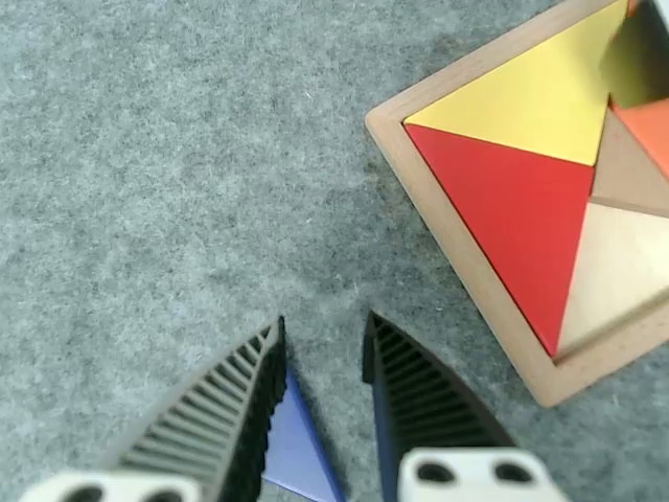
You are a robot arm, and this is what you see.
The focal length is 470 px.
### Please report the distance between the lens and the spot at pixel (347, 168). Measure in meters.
0.193

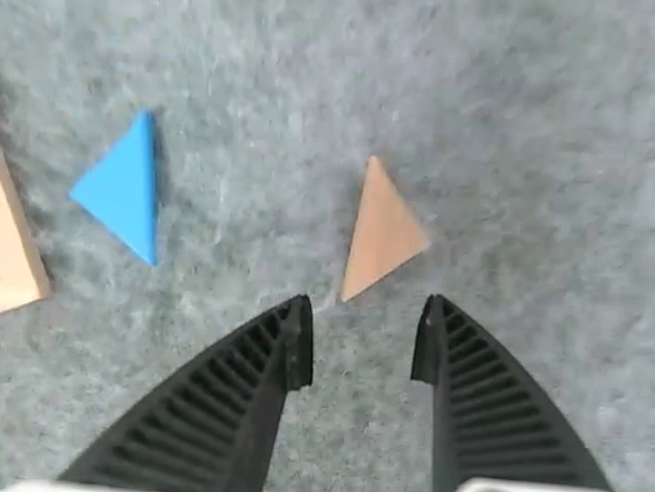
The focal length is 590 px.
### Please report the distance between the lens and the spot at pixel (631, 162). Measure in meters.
0.209

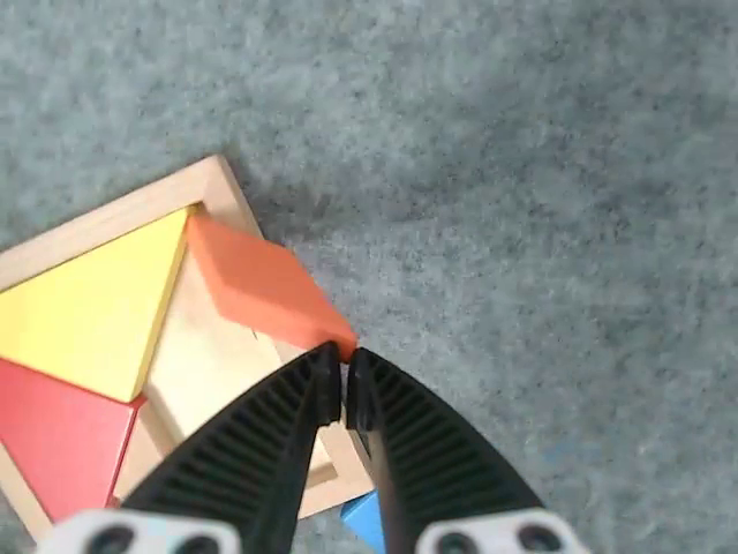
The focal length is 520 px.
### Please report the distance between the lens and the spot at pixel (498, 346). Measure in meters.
0.174

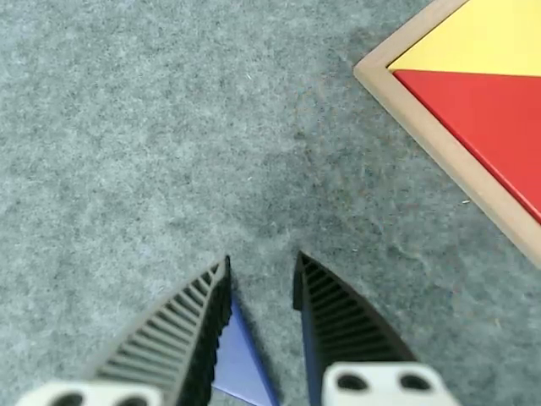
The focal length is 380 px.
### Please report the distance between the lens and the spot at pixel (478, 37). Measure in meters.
0.184

